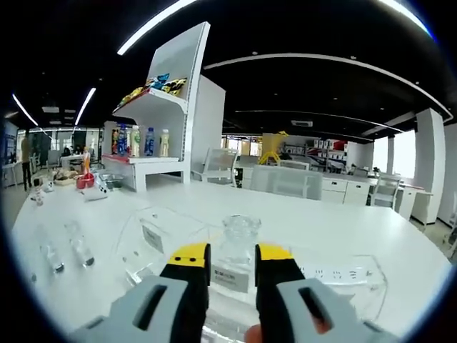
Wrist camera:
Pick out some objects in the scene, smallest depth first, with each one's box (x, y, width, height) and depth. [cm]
white display shelf: [113, 89, 75, 34], 72.1 cm
white mesh chair: [251, 165, 72, 35], 91.2 cm
white cabinet: [344, 182, 26, 24], 160.6 cm
white cabinet: [322, 179, 26, 13], 176.3 cm
white cabinet: [321, 190, 24, 14], 181.2 cm
white mesh chair: [279, 160, 31, 11], 192.9 cm
white mesh chair: [191, 149, 47, 38], 196.7 cm
white cabinet: [241, 168, 12, 21], 231.8 cm

